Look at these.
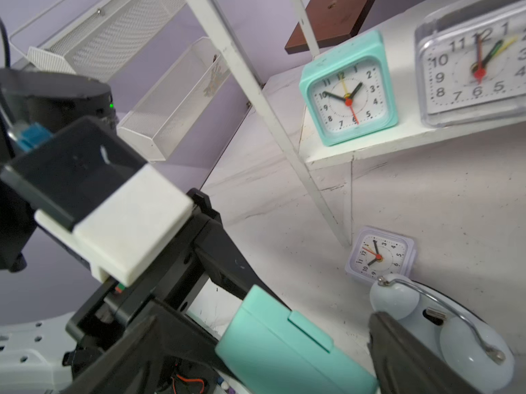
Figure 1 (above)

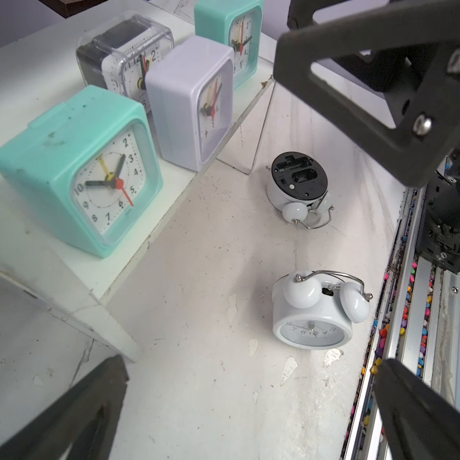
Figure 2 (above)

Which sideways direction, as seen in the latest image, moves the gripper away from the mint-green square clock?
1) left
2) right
2
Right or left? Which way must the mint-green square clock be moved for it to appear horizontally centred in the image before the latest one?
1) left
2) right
1
